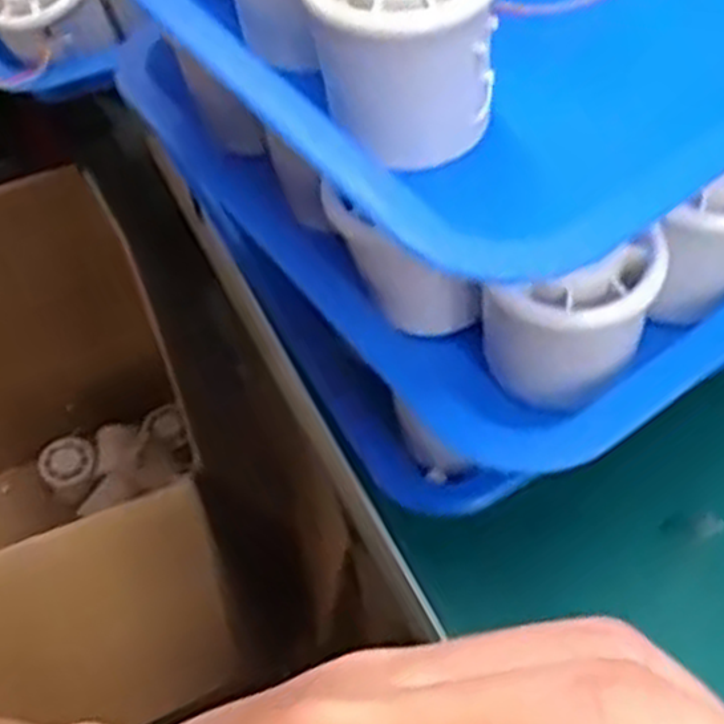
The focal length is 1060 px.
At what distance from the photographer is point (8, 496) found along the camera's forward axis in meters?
1.238

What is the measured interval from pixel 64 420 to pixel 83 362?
9.1 cm

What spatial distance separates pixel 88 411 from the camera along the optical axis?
120.8 centimetres

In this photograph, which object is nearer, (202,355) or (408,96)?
(408,96)

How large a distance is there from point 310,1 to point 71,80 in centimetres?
26.1

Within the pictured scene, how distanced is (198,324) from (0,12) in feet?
2.970

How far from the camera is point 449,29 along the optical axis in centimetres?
28.7

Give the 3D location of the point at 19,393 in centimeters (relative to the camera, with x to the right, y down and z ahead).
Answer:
(-36.9, 3.3, 117.6)

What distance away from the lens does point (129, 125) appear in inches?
49.94

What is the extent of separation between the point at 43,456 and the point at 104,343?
157 millimetres

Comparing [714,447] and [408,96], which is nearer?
[408,96]

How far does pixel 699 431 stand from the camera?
0.387 meters

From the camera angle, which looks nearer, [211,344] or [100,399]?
[100,399]

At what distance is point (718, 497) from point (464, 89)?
18.3 cm

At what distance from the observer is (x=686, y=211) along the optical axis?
1.029 feet

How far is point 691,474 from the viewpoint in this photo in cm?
38.6

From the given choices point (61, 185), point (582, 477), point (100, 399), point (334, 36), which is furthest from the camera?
point (100, 399)

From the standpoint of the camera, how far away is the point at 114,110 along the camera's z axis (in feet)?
4.001

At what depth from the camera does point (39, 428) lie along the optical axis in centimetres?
121.3

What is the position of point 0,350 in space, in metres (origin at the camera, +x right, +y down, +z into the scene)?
(-0.373, -0.013, 1.127)

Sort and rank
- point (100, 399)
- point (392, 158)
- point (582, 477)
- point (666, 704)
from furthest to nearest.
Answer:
point (100, 399) → point (582, 477) → point (392, 158) → point (666, 704)

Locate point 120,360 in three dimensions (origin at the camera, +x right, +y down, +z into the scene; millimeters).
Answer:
(-260, -2, 1165)

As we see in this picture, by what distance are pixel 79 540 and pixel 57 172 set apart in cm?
35.6
